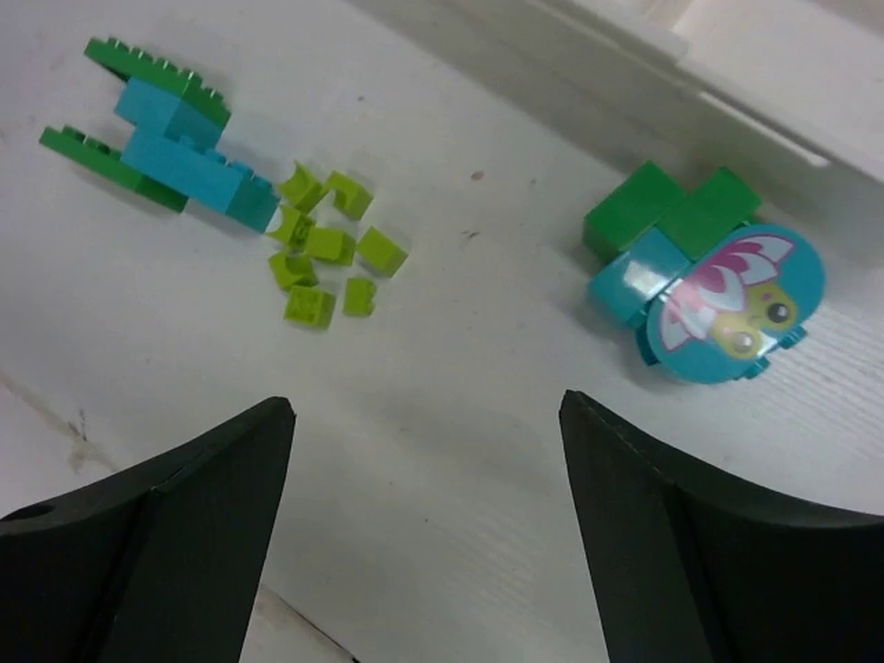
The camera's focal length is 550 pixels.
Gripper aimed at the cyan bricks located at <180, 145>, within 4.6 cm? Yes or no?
No.
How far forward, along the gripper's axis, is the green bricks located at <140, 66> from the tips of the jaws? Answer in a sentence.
The forward distance from the fingertips along the approach axis to the green bricks located at <140, 66> is 17.4 cm.
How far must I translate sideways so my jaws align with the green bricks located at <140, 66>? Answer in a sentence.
The off-center distance of the green bricks located at <140, 66> from the gripper centerline is 13.4 cm left.
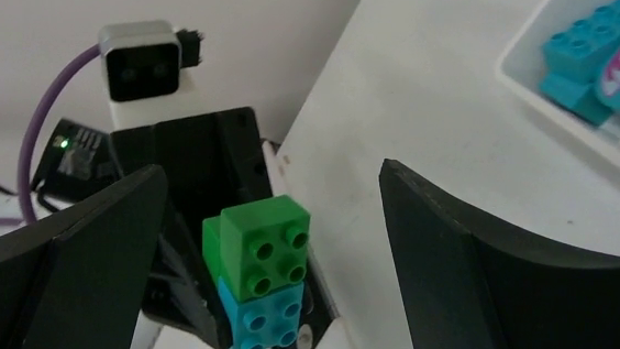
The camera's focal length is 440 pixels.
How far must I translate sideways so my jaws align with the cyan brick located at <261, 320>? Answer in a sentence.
The off-center distance of the cyan brick located at <261, 320> from the gripper centerline is 0.6 cm left.
